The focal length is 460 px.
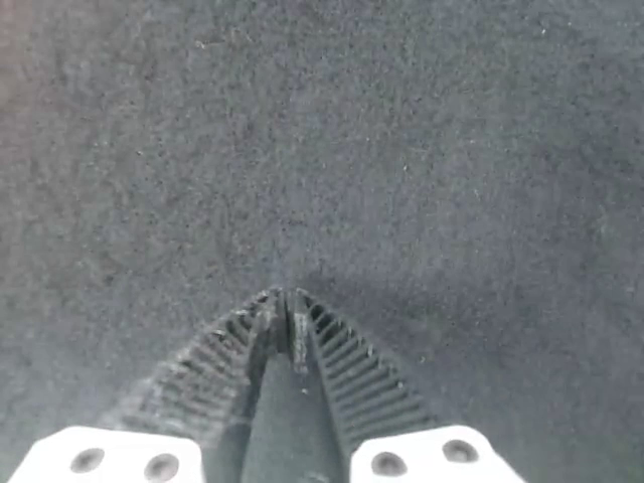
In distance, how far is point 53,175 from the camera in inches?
5.22

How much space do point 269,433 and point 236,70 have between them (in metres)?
0.109

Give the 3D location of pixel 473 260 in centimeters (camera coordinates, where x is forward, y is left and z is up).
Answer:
(14.5, -5.0, -0.8)

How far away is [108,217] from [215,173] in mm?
33

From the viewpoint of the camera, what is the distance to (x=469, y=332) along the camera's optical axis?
144mm

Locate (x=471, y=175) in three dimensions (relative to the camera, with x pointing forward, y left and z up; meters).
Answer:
(0.147, -0.050, 0.019)

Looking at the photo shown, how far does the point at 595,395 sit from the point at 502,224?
0.061 metres

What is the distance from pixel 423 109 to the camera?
0.146 meters

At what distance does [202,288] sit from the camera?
5.27 inches

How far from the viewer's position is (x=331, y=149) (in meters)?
0.141

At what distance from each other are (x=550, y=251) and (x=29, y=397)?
163 millimetres

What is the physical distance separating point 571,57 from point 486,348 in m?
0.100

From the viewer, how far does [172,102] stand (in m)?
0.136

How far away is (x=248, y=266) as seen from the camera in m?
0.136

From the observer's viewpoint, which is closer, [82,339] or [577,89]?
[82,339]

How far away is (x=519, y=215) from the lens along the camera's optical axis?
0.486 ft

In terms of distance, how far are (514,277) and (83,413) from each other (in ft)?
0.446

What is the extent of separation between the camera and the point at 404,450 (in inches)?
3.00

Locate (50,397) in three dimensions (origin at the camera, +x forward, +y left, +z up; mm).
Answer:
(129, 75, -46)
